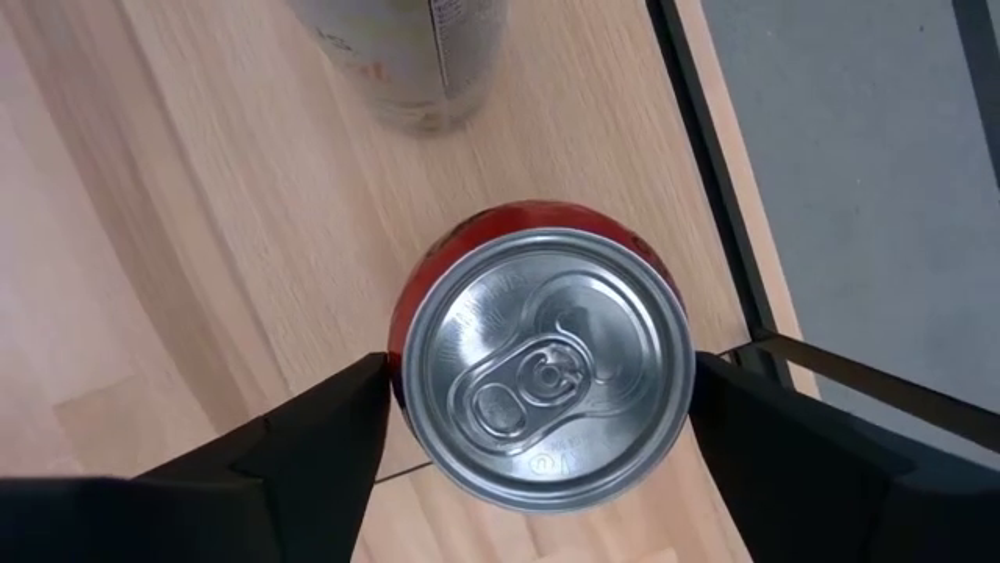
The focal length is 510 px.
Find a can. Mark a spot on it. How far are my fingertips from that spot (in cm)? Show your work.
Where the fingertips would meet: pixel (547, 371), depth ≈ 10.9 cm
Can: pixel (542, 351), depth ≈ 9.5 cm
Forward = object depth - fingertip depth = 9.5 - 10.9 = -1.4 cm
Right of the fingertips ≈ -0.2 cm
Down from the fingertips ≈ -0.6 cm
Distance = √(forward² + right² + down²) = √((-1.4)² + (-0.2)² + (-0.6)²) = 1.5 cm
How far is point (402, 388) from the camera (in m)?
0.095
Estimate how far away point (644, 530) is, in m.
0.285
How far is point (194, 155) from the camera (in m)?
0.248
